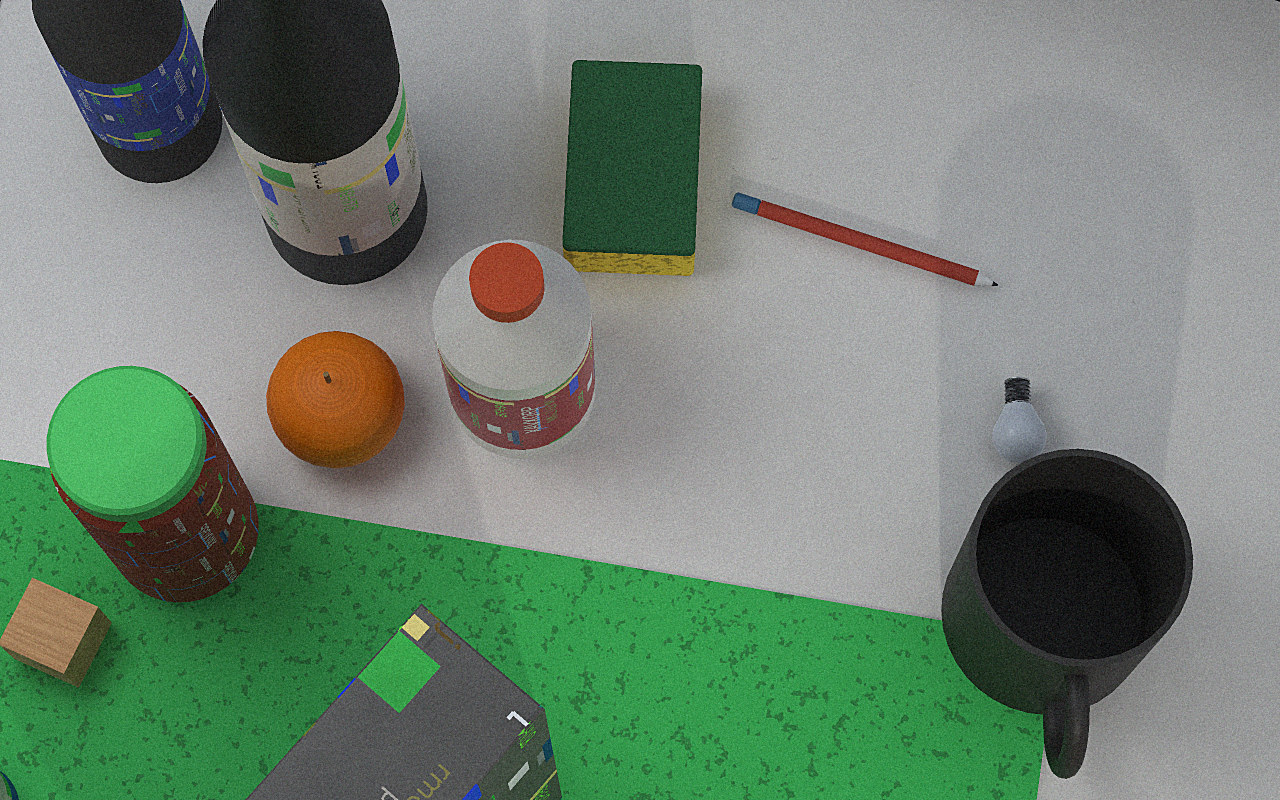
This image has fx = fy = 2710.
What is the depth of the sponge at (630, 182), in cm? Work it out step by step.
Real size ≈ 9.8 cm
Edge pixels: (627, 273), (636, 62)
Apparent size = √((636 − 627)² + (273 − 62)²) = 211 px
Depth = focal length × real size / apparent size = 2710 × 9.8 / 211 = 125.9 cm
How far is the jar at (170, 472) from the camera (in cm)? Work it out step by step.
Real size ≈ 6.4 cm
Edge pixels: (83, 525), (222, 442)
Apparent size = √((222 − 83)² + (525 − 442)²) = 162 px
Depth = focal length × real size / apparent size = 2710 × 6.4 / 162 = 107.1 cm
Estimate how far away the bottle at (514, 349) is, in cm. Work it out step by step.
Real size ≈ 6.4 cm
Edge pixels: (441, 360), (592, 338)
Apparent size = √((592 − 441)² + (360 − 338)²) = 153 px
Depth = focal length × real size / apparent size = 2710 × 6.4 / 153 = 113.4 cm
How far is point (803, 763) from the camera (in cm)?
118.7
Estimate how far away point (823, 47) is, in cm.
128.8
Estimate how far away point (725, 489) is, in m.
1.23
